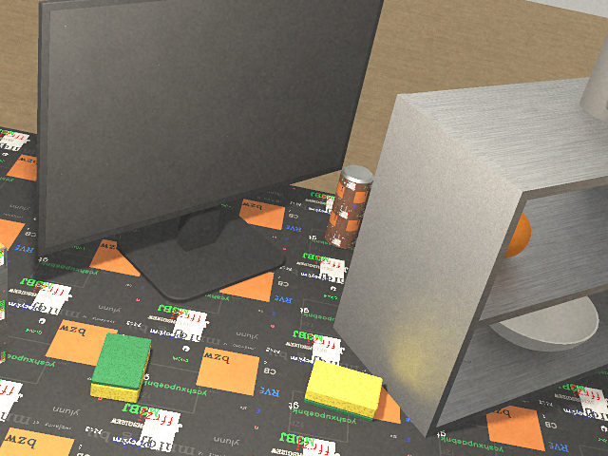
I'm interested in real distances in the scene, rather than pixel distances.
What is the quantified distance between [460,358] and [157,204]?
46.1cm

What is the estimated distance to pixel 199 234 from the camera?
1.258 metres

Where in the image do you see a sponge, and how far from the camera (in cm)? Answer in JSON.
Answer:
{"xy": [344, 390], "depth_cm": 105.6}

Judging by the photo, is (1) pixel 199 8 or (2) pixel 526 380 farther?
(2) pixel 526 380

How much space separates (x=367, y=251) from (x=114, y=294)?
0.360 m

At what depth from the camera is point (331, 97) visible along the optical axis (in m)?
1.273

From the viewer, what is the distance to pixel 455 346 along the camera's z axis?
3.194 feet

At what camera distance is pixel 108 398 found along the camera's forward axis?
100.2 centimetres

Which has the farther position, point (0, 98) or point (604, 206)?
point (0, 98)

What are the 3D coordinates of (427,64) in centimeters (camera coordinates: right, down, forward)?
(58.9, -78.4, 397.7)

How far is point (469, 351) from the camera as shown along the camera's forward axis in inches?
46.73

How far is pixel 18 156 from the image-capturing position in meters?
1.407

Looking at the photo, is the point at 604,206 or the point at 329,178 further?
the point at 329,178

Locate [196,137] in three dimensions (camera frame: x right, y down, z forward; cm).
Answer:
(-14.6, -12.3, 112.8)

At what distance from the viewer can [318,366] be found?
1.085m

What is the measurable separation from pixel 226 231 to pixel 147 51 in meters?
0.397

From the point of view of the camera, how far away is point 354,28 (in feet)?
4.017

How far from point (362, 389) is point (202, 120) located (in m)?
0.415
